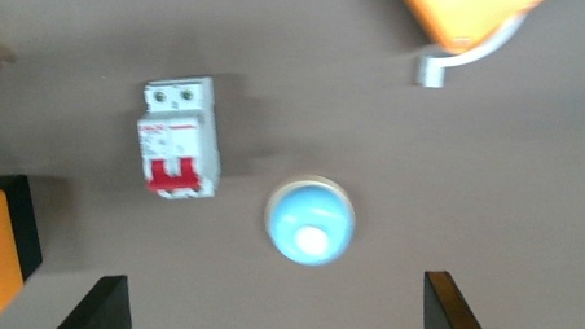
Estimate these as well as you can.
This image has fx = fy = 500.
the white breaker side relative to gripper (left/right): Left.
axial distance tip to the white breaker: 145 mm.
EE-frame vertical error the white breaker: Up 20 mm.
